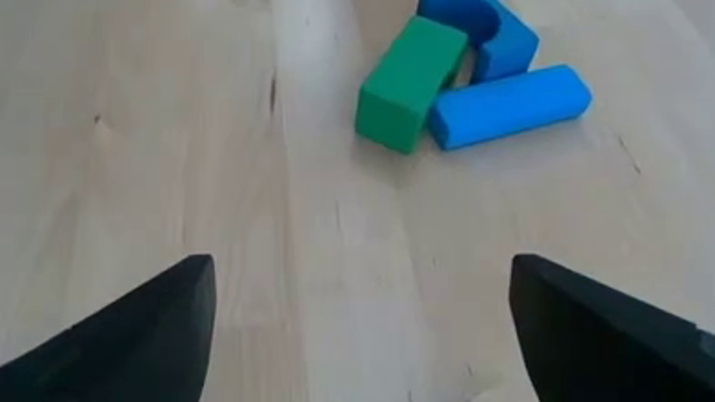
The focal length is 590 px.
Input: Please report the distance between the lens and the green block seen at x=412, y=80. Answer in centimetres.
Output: The range from the camera to the green block seen at x=412, y=80 is 26.7 cm.
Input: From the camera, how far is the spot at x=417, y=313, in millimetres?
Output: The camera sees the spot at x=417, y=313 at a depth of 234 mm.
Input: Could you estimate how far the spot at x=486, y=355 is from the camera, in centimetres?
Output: The spot at x=486, y=355 sits 22.6 cm from the camera.
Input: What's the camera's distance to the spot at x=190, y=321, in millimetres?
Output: In this image, the depth of the spot at x=190, y=321 is roughly 89 mm.
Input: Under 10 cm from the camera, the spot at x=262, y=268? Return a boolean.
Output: false
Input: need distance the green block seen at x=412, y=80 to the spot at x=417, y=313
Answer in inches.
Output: From the green block seen at x=412, y=80 to the spot at x=417, y=313 it is 4.1 in.
